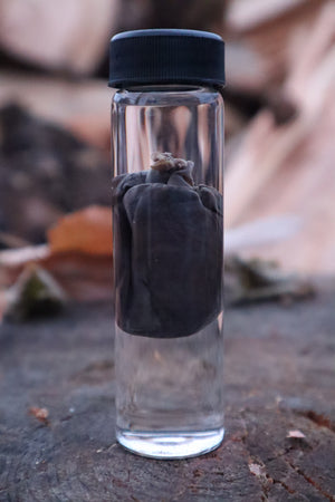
camera-nearest of the dried brown leaf near 83,232 and the dark heart specimen: the dark heart specimen
depth to the tall glass vial: 21.1 cm
sensor-to-point 12,423 distance: 22.8 cm
line length the dark heart specimen near 168,251 to the ribbed plastic lid near 166,58: 4.2 cm
camera-to-ribbed plastic lid distance: 20.3 cm
measured distance the tall glass vial near 166,241 to the dried brown leaf near 83,232: 11.1 cm
